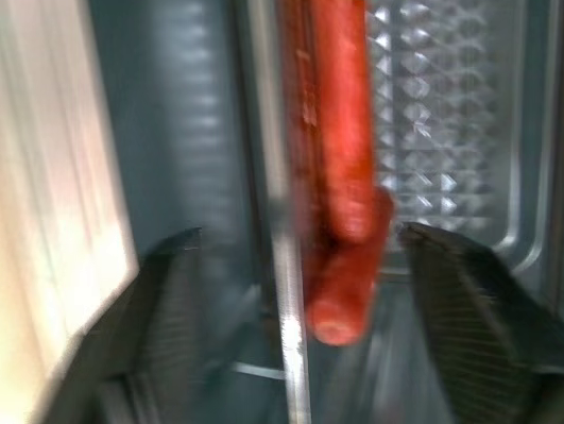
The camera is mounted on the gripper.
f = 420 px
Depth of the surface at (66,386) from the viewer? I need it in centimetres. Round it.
6cm
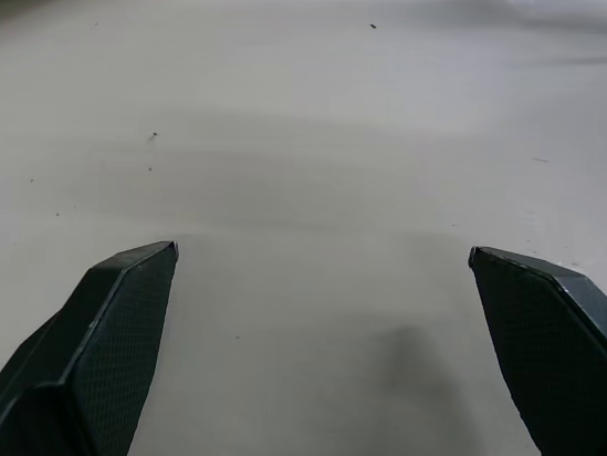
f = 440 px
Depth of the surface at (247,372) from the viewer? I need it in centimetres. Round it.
10cm
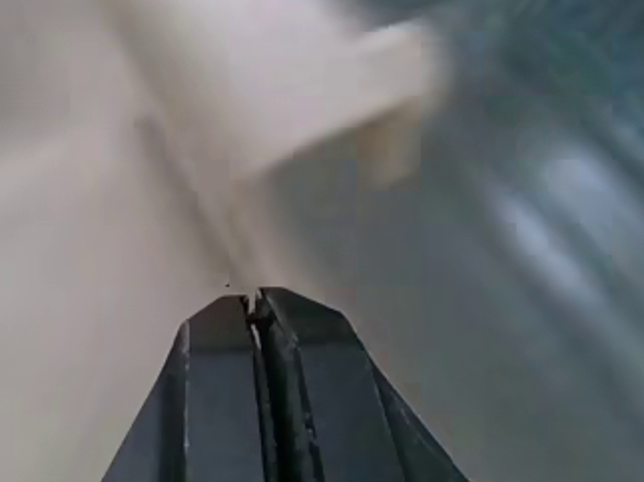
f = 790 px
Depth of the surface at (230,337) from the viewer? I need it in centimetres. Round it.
8cm
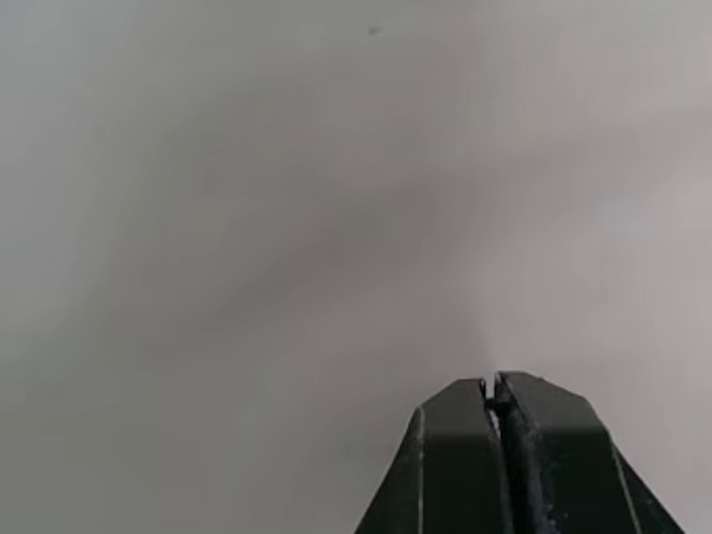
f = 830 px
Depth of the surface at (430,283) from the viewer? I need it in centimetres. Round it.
11cm
